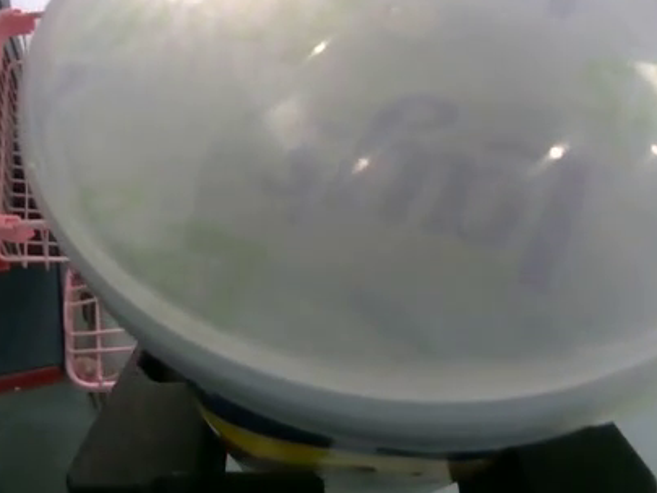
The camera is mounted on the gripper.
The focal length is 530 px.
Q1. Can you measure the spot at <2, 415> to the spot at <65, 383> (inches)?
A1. 5.1 in.

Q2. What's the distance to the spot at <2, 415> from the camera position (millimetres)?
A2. 1001 mm.

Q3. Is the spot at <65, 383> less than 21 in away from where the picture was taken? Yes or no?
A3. No.

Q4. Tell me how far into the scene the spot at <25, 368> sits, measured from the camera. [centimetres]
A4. 98.5 cm.

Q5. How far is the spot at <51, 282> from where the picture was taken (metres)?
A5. 1.057 m.

